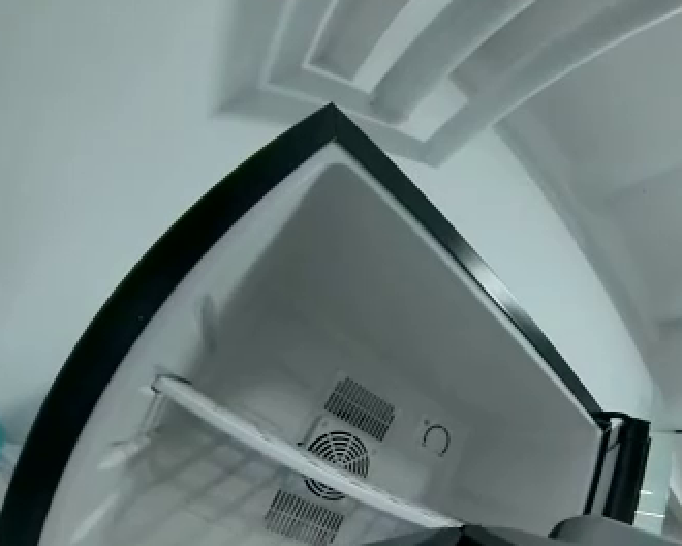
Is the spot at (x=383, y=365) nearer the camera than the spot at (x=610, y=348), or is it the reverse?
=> spot at (x=383, y=365)
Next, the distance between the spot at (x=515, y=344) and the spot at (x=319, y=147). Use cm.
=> 19.1
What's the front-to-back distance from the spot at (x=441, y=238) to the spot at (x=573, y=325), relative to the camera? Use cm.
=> 89.7
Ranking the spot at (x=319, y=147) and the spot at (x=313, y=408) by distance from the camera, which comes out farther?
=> spot at (x=313, y=408)
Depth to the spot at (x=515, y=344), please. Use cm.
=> 20.7
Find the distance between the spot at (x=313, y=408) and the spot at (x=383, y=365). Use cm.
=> 9.8
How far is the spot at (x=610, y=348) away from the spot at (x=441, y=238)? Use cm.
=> 170.5
